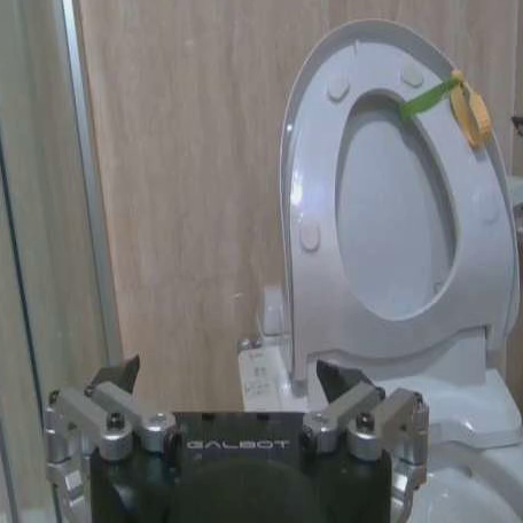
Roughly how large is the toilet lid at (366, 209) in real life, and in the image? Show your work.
Physical size ≈ 37.4 cm
Endpoints: (282, 213), (508, 203)
Size in pixels = √((508 − 282)² + (213 − 203)²) = 226 px
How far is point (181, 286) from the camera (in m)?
1.001
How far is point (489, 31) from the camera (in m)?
0.925
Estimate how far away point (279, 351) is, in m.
0.774
